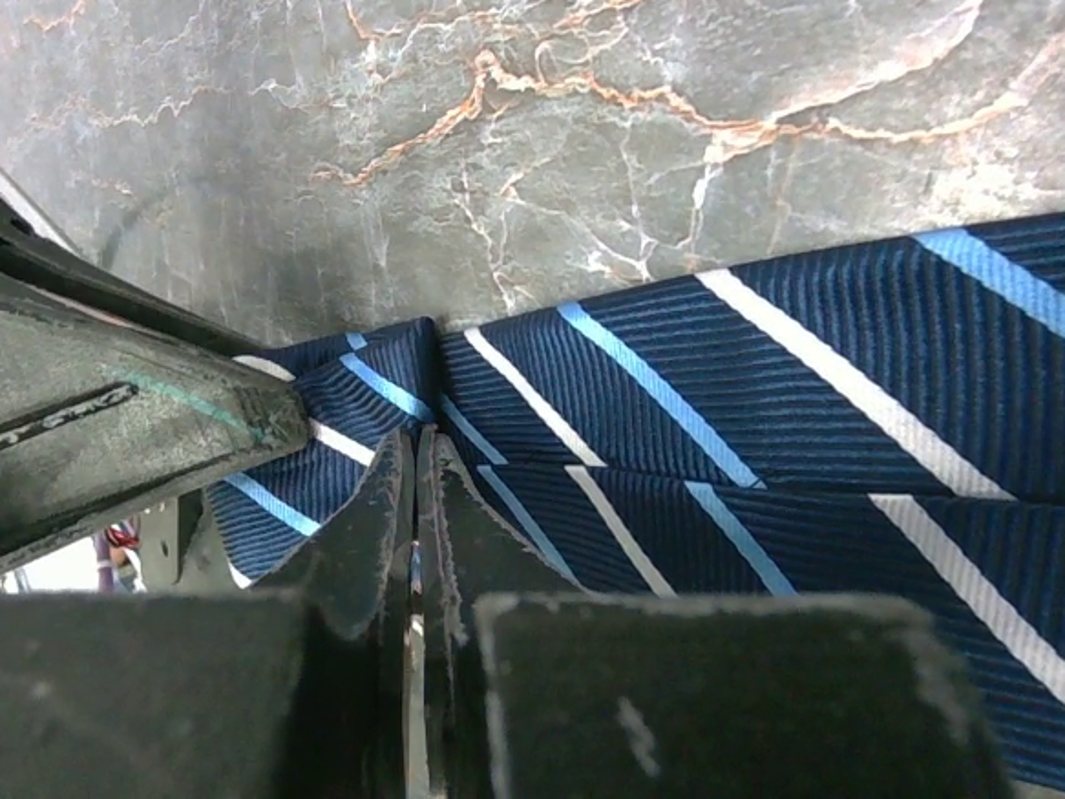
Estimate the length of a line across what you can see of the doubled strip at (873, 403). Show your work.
Physical size ≈ 3.9 cm
Endpoints: (716, 273), (988, 498)
Apparent size = √((988 - 716)² + (498 - 273)²) = 353 px
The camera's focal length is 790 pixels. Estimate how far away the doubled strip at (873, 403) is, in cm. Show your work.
Depth = focal length · physical size / apparent size = 790 · 3.9 / 353 = 8.7 cm
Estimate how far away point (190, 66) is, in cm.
22.6
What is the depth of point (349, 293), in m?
0.179
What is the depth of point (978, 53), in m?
0.079
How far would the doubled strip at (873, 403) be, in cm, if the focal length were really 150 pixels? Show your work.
Depth = focal length · physical size / apparent size = 150 · 3.9 / 353 = 1.7 cm
